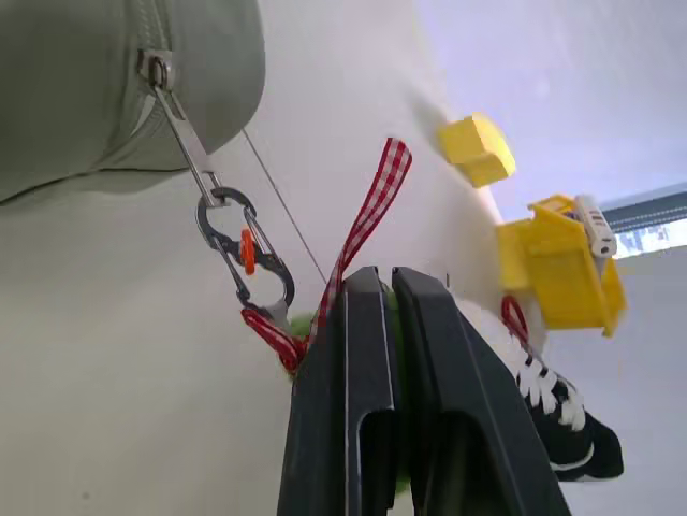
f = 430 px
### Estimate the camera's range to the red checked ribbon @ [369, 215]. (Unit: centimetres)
10.3 cm

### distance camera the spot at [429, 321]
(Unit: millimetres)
69 mm

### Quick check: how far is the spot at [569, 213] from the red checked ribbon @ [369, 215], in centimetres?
55.8 cm

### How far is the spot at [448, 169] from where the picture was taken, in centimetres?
57.4 cm

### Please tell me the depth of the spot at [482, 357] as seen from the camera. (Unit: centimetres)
6.6 cm

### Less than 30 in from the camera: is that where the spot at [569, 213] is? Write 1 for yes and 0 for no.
1

